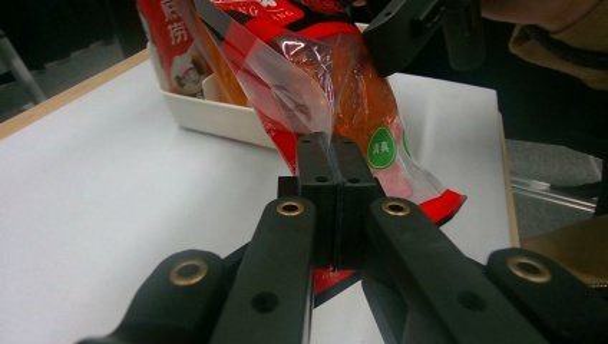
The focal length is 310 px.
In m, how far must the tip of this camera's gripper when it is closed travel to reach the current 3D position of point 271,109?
0.029

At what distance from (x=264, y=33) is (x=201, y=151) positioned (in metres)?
0.241

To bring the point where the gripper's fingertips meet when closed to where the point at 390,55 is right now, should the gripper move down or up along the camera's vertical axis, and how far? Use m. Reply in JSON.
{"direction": "up", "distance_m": 0.040}

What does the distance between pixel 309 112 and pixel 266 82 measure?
1.9 cm

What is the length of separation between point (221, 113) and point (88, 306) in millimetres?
187

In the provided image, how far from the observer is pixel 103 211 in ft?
0.874

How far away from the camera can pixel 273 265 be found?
59mm

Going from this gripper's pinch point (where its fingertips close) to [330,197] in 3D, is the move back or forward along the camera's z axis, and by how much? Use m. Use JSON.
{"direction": "back", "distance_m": 0.024}

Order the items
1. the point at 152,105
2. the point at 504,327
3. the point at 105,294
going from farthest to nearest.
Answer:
the point at 152,105 → the point at 105,294 → the point at 504,327

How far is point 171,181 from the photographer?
0.960ft

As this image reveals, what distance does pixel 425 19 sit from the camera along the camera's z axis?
12.5cm

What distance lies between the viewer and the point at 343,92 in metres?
0.113

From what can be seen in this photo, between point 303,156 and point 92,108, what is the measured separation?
1.319 feet

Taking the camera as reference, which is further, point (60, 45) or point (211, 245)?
point (60, 45)

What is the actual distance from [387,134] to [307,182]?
2.38 inches

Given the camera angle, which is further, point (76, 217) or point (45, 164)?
point (45, 164)

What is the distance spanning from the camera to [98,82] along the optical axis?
45.6 centimetres

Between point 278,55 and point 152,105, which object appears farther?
point 152,105

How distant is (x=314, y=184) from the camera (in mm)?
83

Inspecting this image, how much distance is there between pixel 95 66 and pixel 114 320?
7.446 feet

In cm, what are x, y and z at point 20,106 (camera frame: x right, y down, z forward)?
(-144.6, -33.6, 157.8)

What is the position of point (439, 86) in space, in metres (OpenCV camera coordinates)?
(0.188, -0.119, 0.429)

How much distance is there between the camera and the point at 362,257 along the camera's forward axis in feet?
0.289

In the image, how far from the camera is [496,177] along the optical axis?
0.979 ft

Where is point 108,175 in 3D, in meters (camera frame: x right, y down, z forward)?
(-0.189, 0.003, 0.299)

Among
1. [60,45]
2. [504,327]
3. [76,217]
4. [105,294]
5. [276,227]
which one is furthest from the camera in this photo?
[60,45]

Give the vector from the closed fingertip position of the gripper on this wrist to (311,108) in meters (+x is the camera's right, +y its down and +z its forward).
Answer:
(-0.002, -0.019, 0.005)
